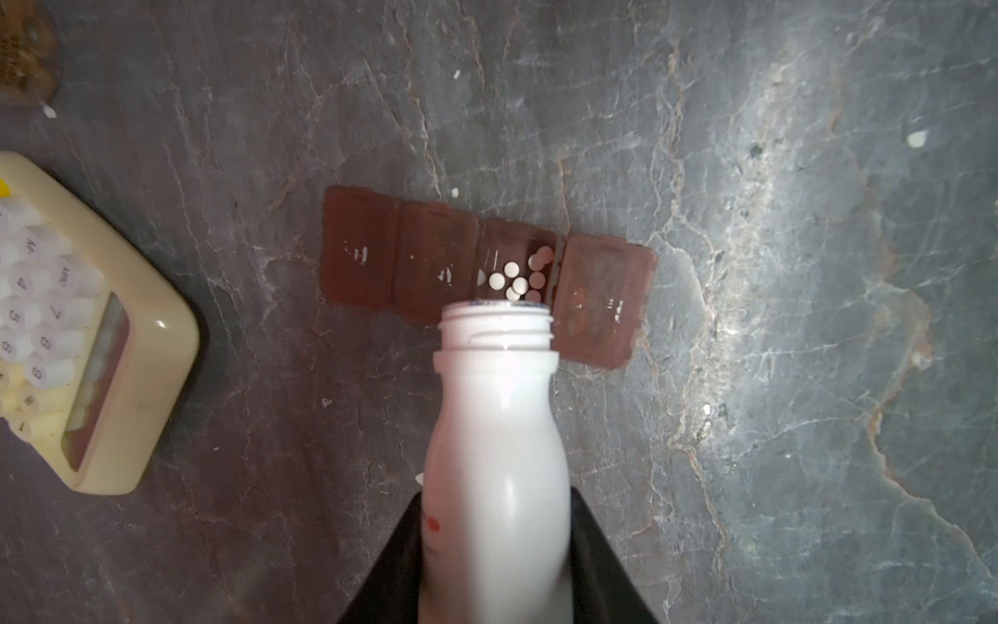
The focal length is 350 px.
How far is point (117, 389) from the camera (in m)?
0.160
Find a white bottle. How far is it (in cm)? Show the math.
Location: (497, 499)
Edge pixels: (425, 462), (566, 462)
Span in pixels = 566 − 425 = 141 px
Real span ≈ 3.0 cm
Distance from the camera = focal length × real span / span in pixels = 350 × 3.0 / 141 = 7.4 cm
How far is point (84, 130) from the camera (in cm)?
16.4
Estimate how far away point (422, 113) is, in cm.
13.4
